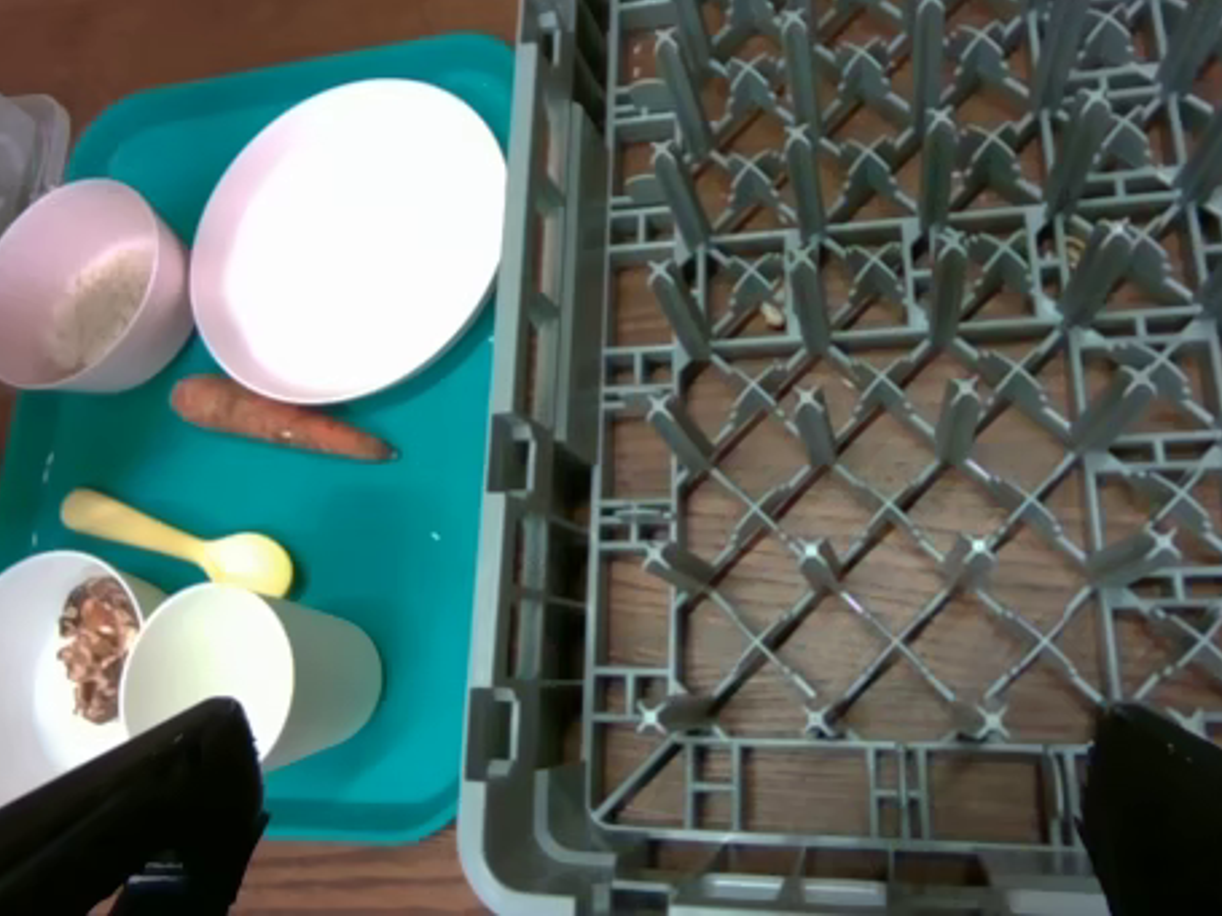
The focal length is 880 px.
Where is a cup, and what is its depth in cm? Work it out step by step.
Pixel: (237, 646)
Endpoints: (136, 649), (370, 708)
Size in pixels = √((370 - 136)² + (708 - 649)²) = 241 px
Real size ≈ 9.5 cm
Depth = focal length · real size / size in pixels = 880 · 9.5 / 241 = 34.7 cm
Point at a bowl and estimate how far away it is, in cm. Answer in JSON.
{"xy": [65, 275], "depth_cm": 49.0}
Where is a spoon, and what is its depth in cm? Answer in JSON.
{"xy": [243, 562], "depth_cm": 42.1}
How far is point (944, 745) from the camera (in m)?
0.324
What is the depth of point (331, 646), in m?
0.360
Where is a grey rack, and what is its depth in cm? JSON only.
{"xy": [1013, 406], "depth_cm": 36.4}
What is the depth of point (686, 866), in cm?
33.7
